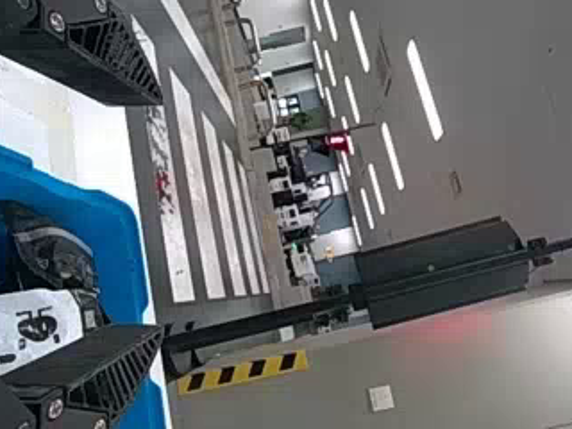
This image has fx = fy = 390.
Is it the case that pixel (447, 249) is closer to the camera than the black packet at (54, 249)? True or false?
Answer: false
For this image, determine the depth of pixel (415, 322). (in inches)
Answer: ~91 inches
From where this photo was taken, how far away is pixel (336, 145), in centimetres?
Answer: ~780 centimetres
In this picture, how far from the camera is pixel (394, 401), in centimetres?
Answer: ~219 centimetres
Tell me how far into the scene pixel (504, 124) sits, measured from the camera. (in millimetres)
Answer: ~3106 millimetres
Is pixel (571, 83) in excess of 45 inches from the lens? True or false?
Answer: true
